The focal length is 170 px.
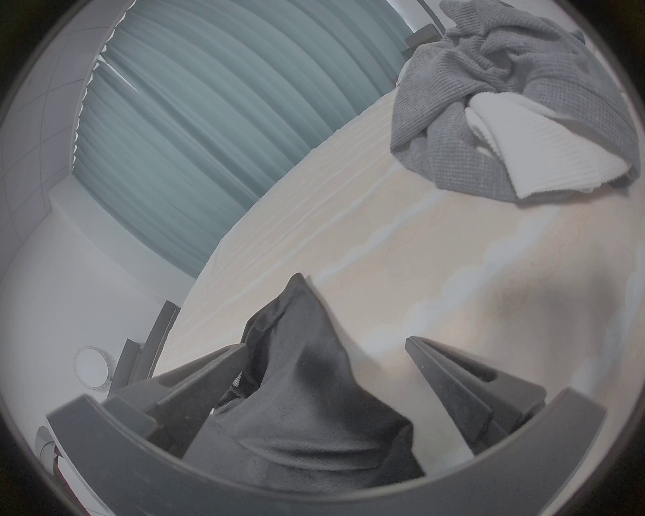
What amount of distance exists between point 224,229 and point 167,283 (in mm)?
1172

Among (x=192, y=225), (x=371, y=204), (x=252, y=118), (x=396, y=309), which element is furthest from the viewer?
(x=192, y=225)

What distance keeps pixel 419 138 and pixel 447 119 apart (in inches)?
1.52

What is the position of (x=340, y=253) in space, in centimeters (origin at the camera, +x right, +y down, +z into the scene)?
(1.8, -0.4, 16.5)

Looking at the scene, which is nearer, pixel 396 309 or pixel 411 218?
pixel 396 309

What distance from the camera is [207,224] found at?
1.517 metres

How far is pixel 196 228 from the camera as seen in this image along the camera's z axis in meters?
1.541

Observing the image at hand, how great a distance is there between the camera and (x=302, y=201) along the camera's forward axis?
13.66 inches

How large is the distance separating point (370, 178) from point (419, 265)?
157 mm

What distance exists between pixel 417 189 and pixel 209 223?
1.840 meters

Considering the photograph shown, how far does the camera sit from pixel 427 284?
3.66 inches

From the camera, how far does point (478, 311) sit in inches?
2.57

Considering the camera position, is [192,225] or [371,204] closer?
[371,204]

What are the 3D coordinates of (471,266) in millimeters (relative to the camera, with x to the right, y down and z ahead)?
(84, 5, 79)

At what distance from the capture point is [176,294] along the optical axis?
1.788 meters

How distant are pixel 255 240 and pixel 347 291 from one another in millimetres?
352

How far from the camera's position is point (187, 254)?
5.814 feet

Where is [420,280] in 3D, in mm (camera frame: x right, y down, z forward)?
(60, 13, 98)

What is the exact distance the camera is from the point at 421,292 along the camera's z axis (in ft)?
0.304

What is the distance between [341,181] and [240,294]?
0.258 m

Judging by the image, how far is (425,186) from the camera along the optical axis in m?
0.138

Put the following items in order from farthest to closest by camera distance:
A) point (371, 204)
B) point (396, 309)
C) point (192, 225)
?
point (192, 225) > point (371, 204) > point (396, 309)

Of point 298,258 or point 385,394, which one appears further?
point 298,258
